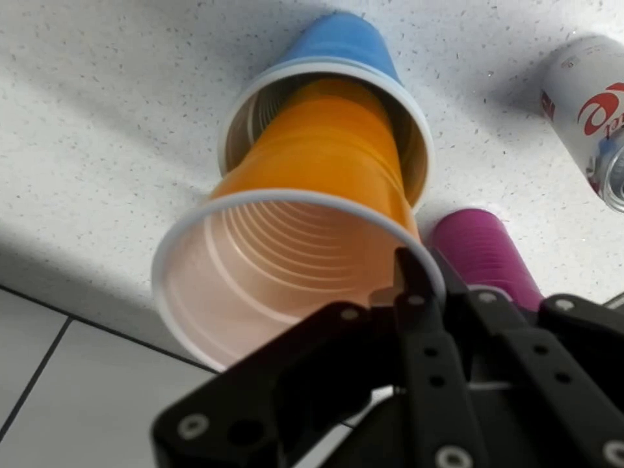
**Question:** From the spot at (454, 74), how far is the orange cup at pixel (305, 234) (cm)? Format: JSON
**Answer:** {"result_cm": 15.6}

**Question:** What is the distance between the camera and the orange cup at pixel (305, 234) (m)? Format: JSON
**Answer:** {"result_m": 0.214}

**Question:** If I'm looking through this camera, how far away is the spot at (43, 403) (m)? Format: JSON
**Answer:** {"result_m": 0.421}

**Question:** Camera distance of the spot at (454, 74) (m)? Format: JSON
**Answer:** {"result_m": 0.292}

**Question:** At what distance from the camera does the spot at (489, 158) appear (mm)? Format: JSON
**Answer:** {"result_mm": 327}

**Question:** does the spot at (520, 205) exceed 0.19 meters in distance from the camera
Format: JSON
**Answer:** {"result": true}

